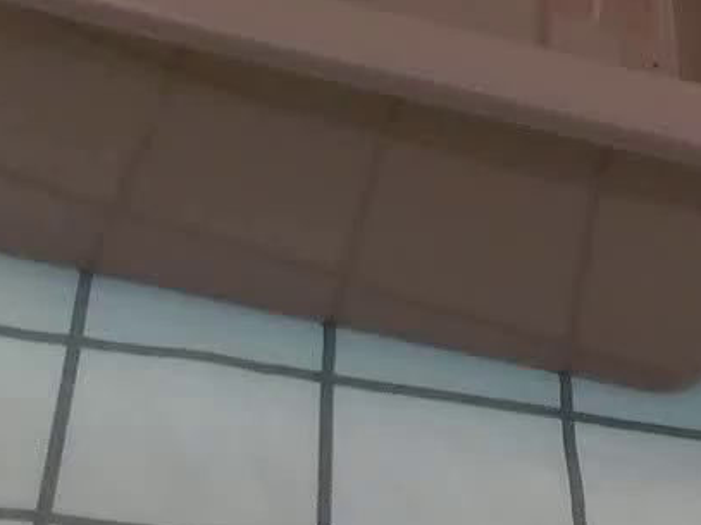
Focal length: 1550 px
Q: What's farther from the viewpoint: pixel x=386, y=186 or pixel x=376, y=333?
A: pixel x=376, y=333
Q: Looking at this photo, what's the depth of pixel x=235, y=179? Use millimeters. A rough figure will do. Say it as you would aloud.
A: two hundred fifty-seven millimetres
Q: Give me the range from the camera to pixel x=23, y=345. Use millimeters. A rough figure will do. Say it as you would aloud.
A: two hundred seventy-five millimetres
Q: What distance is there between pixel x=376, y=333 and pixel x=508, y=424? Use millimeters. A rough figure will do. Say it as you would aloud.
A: thirty millimetres
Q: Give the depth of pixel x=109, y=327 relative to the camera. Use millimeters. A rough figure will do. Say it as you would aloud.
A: two hundred eighty-three millimetres
